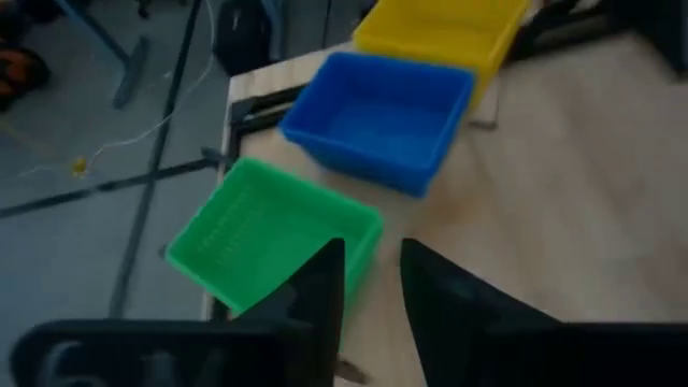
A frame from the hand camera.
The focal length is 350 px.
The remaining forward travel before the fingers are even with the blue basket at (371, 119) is 0.300 metres.
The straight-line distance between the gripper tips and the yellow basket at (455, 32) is 0.419 metres.
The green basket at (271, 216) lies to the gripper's left.
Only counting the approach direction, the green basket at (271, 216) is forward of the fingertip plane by 0.233 metres.
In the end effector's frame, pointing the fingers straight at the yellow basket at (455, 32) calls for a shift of 0.127 metres to the right and 0.101 metres up.
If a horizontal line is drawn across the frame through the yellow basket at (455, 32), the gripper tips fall below it.
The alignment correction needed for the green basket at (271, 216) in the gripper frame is 0.088 metres to the left and 0.087 metres down.
